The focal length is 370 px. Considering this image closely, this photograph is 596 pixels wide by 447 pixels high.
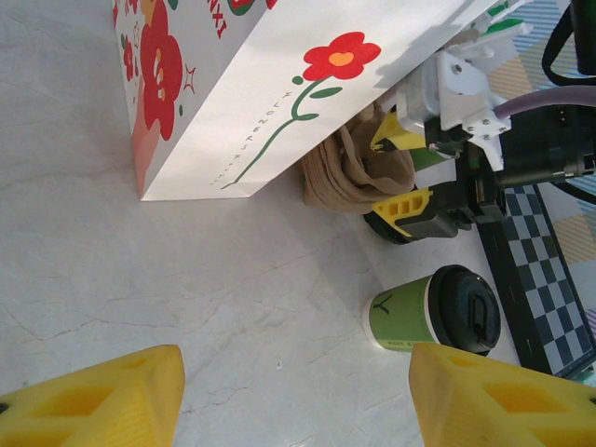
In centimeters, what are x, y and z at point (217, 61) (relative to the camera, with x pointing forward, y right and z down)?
(18.3, -3.8, -8.2)

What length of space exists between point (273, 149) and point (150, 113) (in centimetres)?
9.7

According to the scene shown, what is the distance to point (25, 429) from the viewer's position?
5.8 centimetres

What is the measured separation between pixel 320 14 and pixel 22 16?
0.986 ft

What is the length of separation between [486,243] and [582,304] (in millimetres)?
284

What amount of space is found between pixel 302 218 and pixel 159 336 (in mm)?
191

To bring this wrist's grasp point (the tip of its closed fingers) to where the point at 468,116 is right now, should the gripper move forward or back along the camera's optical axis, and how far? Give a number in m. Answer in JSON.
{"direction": "forward", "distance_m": 0.100}

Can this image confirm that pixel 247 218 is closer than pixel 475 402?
No

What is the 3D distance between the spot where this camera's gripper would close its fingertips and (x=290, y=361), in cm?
27.2

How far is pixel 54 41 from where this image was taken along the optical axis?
12.48 inches

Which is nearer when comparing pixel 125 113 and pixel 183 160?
pixel 183 160

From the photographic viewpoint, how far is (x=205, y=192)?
1.071 feet

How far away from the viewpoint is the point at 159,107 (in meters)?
0.257

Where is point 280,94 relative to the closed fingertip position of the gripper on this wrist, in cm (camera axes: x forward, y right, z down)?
(11.5, -0.8, -10.9)

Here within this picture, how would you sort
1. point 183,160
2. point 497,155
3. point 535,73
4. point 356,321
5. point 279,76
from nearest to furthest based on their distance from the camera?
point 279,76, point 497,155, point 183,160, point 356,321, point 535,73

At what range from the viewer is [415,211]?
272 mm

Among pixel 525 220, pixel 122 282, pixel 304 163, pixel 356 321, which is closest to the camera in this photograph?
pixel 122 282

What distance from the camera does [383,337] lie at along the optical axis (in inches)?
15.17

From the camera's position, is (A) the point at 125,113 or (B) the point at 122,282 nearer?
(B) the point at 122,282

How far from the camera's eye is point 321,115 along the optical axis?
24.4 cm

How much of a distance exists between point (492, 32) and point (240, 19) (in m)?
0.392

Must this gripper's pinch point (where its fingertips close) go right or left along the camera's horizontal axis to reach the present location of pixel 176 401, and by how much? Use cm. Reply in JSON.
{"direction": "left", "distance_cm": 2.9}

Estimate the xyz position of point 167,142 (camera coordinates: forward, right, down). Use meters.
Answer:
(0.251, -0.086, -0.056)

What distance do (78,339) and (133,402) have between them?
23.8 cm

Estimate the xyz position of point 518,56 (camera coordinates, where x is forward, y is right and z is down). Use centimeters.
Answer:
(75.9, 47.3, -35.3)

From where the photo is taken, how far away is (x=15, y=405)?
0.063 m

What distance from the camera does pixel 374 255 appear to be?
45.2 cm
